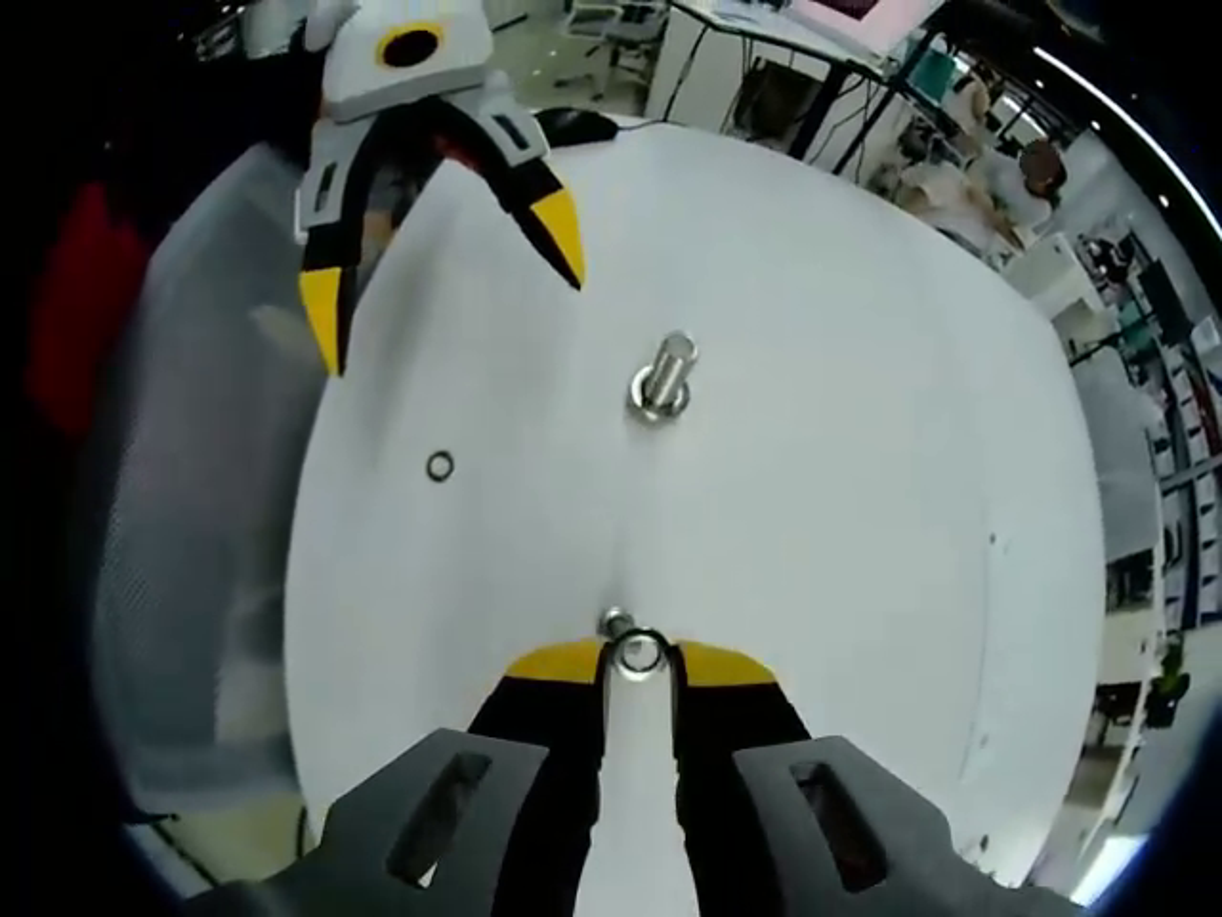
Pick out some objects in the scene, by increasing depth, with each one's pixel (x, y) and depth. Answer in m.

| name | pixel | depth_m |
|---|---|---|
| silver metal bolt | [659, 390] | 0.222 |
| white desk | [779, 417] | 0.268 |
| black computer mouse | [562, 127] | 0.308 |

